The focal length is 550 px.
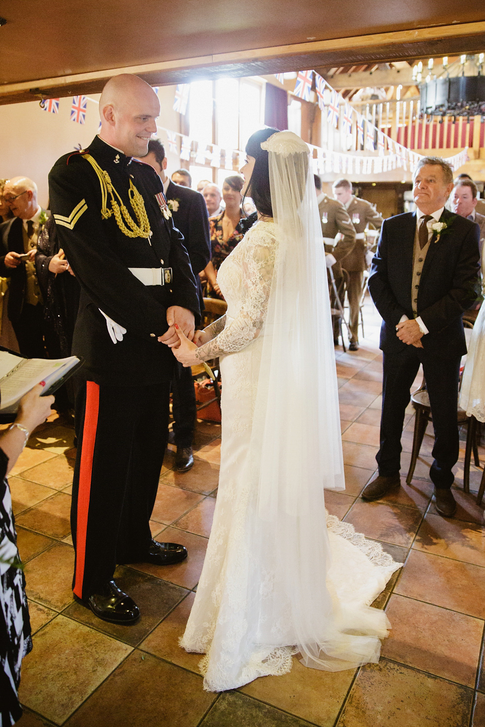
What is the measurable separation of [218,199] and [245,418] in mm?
4424

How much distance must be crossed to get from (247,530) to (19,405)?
985 mm

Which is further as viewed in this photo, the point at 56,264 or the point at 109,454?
the point at 56,264

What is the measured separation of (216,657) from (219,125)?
9.99 meters

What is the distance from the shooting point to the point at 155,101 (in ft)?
6.66

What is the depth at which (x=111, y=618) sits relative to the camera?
2.17m

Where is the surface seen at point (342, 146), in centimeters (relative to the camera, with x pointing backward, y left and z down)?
(-1487, -271, -587)

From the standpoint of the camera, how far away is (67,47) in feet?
7.65

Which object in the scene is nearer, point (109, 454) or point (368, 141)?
point (109, 454)

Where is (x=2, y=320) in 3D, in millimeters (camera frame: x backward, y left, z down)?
(-4289, 1871, -333)

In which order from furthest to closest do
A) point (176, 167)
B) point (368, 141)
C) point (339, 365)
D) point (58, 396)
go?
point (368, 141) → point (176, 167) → point (339, 365) → point (58, 396)

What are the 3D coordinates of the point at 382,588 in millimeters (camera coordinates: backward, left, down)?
(-2389, -607, 980)

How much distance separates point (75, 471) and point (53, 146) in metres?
5.22

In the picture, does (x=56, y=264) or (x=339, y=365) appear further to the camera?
(x=339, y=365)

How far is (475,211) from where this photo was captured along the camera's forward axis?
622 cm

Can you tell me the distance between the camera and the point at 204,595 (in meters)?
2.01

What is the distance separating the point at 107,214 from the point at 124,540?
145 cm

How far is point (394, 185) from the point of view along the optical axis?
1791 cm

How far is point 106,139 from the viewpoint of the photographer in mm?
2070

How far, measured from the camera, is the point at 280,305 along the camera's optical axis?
187cm

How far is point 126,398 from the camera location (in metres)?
2.16

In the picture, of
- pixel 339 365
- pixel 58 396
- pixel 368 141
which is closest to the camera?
pixel 58 396

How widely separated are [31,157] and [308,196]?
507cm
